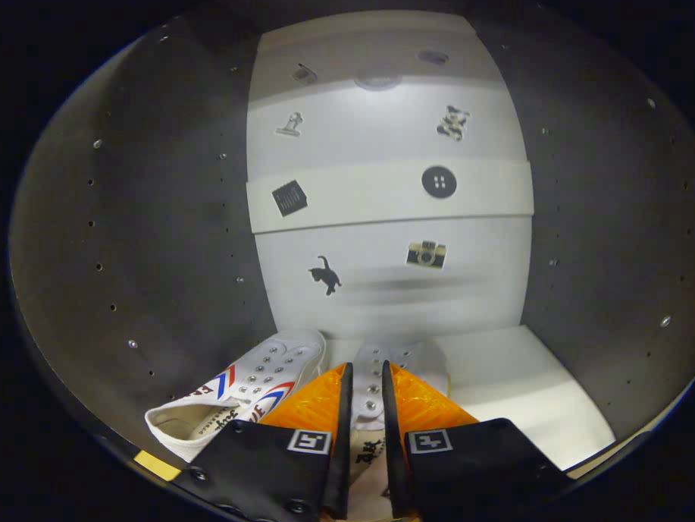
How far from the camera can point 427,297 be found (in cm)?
26.5

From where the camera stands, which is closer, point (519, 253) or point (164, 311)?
point (164, 311)

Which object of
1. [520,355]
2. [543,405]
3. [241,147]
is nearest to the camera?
[543,405]

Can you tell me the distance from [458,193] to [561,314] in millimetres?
180

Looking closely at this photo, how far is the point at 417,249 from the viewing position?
0.254 m

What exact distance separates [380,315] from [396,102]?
287 mm

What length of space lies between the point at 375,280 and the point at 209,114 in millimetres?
282

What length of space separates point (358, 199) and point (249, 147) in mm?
162

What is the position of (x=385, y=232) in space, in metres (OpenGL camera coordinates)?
(0.039, 0.034, -0.256)

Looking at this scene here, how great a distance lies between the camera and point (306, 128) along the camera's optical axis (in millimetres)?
248

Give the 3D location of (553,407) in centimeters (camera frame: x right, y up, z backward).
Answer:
(16.0, -13.4, -10.9)

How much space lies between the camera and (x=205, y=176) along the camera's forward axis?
0.663ft

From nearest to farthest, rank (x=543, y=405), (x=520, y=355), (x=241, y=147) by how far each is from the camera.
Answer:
(x=543, y=405) < (x=520, y=355) < (x=241, y=147)

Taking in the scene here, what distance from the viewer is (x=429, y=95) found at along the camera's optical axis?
0.708 feet

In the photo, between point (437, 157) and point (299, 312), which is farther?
point (299, 312)

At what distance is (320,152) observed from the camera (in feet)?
0.823

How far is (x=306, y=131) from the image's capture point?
0.249m

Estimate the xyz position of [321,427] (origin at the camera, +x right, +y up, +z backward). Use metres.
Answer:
(-0.013, -0.075, -0.077)

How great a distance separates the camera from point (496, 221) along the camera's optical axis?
23.1cm

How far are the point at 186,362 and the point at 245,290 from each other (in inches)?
4.81

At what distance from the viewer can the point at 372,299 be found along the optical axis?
0.906 ft

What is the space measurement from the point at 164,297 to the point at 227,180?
0.517ft
